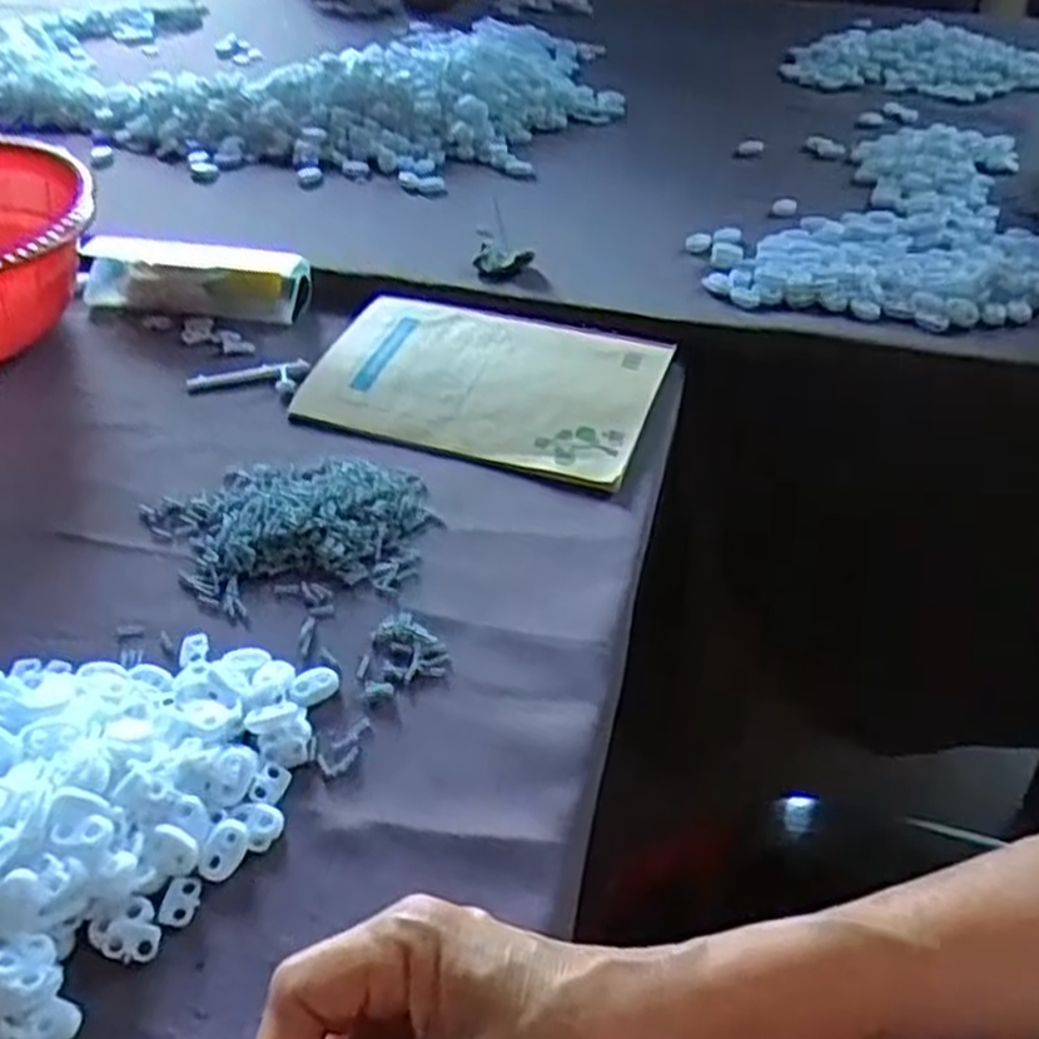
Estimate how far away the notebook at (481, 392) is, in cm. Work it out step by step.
Edge pixels: (328, 348), (646, 421)
Actual size ≈ 20.1 cm
Apparent size = sqrt((646 - 328)^2 + (421 - 348)^2) = 326 px
Focal length ≈ 980 px
Distance from the camera = focal length * actual size / apparent size = 980 * 20.1 / 326 = 60.4 cm
